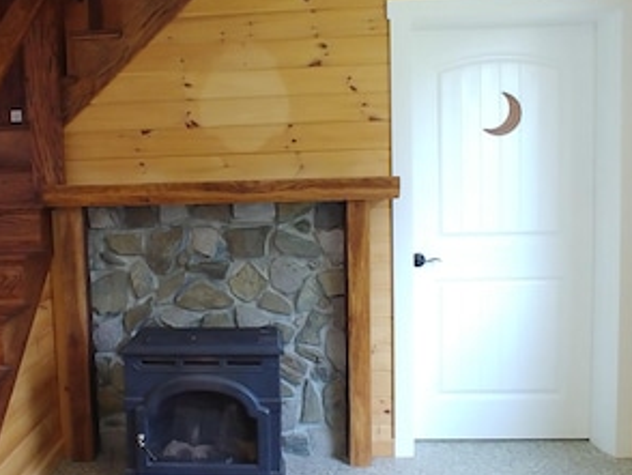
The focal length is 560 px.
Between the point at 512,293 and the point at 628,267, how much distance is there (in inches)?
18.1

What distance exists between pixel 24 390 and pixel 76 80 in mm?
1361

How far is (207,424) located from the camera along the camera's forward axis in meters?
2.18

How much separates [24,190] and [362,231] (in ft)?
5.10

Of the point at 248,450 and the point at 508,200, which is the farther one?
the point at 508,200

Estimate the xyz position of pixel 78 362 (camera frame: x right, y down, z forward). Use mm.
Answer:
(-1104, 574, 2411)

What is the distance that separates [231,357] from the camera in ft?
6.77

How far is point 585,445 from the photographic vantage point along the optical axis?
2840mm

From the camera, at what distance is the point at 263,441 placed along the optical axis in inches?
81.6

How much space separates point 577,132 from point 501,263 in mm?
667

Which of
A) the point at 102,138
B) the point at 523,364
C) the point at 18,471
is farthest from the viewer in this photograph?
the point at 523,364

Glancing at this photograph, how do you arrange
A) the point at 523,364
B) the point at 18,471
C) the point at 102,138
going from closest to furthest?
the point at 18,471 → the point at 102,138 → the point at 523,364

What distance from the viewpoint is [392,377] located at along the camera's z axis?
2.62 meters

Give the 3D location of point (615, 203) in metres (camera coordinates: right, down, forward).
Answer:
(1.23, -0.15, 2.63)

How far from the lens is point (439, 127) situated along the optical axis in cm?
268

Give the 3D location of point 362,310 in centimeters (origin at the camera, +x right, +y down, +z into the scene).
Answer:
(17, 32, 250)

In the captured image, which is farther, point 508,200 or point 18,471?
point 508,200

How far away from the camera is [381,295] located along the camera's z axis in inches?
102

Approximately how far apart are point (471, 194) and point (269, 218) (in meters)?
0.95

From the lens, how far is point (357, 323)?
2.50 m

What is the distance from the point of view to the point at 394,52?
8.11 ft

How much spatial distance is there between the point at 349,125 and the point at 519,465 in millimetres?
1662

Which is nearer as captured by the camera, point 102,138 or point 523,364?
point 102,138
